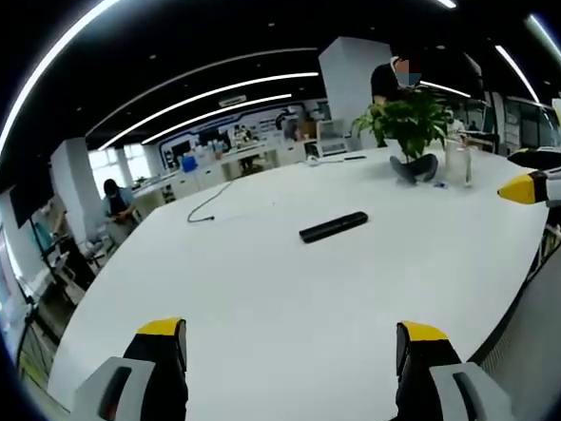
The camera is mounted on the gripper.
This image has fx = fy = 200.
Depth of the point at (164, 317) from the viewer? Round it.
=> 26 centimetres
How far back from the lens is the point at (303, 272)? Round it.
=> 31 centimetres
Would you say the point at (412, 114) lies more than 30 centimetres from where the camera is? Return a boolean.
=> true
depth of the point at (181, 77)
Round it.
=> 278 centimetres
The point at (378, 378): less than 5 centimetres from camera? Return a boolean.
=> false
